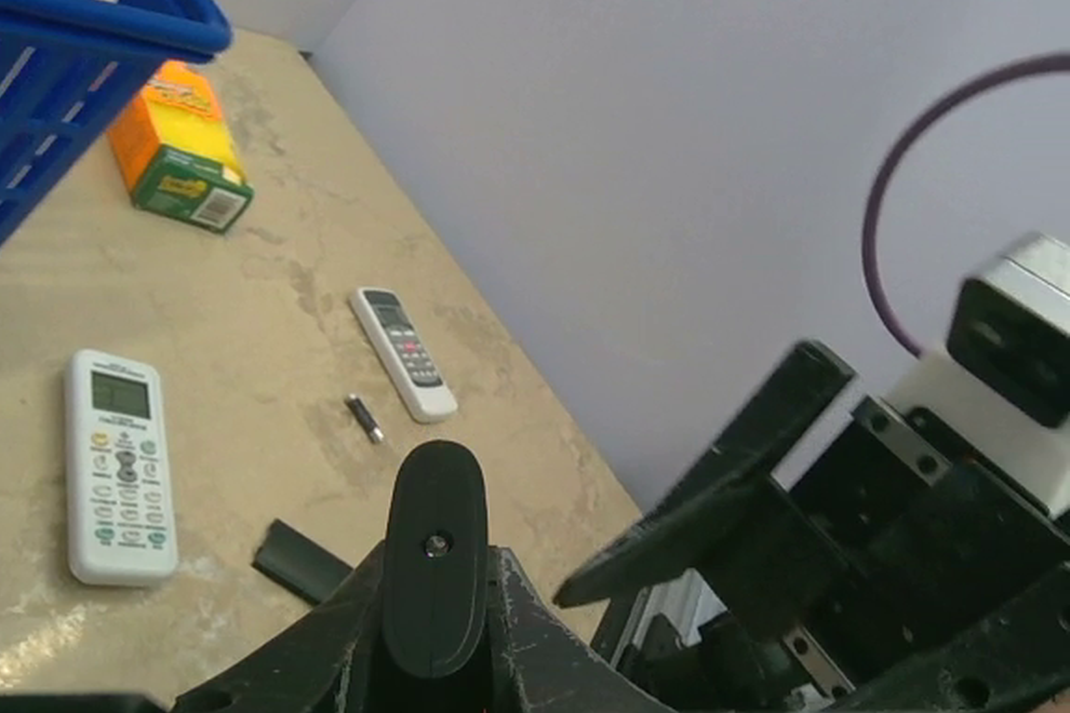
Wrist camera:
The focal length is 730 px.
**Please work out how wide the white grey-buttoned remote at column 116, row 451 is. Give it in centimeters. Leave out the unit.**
4.8

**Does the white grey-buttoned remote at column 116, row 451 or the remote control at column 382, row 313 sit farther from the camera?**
remote control

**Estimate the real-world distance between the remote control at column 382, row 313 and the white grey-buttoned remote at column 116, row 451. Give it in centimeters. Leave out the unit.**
31.0

